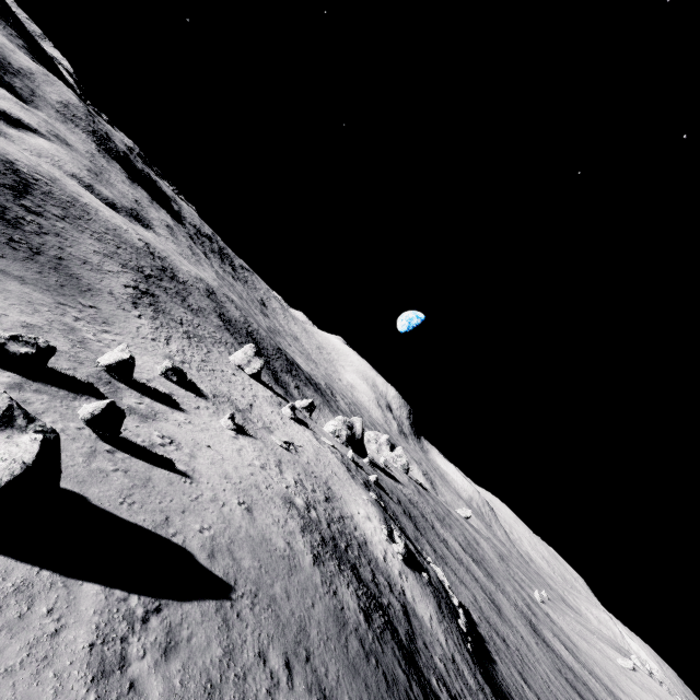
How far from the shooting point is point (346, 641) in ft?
46.5

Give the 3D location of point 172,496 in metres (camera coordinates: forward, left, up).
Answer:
(14.10, 7.16, -5.88)

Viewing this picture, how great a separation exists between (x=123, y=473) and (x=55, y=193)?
61825 millimetres

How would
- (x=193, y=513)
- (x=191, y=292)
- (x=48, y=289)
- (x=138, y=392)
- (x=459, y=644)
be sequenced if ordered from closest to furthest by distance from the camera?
(x=193, y=513)
(x=138, y=392)
(x=459, y=644)
(x=48, y=289)
(x=191, y=292)

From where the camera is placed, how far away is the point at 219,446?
24.6 m

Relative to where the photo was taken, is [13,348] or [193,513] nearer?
[193,513]

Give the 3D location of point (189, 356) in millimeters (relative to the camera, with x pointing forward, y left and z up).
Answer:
(47281, 21646, -813)

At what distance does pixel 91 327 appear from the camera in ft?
108

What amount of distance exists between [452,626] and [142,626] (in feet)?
101

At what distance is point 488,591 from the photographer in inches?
2630

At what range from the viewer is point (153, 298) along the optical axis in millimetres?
55812

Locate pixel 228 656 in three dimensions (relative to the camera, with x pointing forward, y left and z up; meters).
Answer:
(9.36, 3.26, -8.20)

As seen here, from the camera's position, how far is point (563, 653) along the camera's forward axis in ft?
256

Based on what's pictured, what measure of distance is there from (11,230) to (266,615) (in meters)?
44.4

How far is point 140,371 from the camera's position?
2989 cm

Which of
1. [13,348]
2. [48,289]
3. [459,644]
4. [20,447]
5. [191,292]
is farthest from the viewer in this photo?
[191,292]

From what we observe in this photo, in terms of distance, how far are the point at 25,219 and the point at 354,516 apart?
48.5 m

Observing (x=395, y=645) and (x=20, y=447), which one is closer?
(x=20, y=447)

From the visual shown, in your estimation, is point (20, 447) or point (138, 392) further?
point (138, 392)

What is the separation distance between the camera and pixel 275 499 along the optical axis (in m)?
21.8

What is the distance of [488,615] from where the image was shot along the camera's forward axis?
51.6 metres

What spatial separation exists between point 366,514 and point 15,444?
31457 mm

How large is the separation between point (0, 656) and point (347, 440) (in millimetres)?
68632
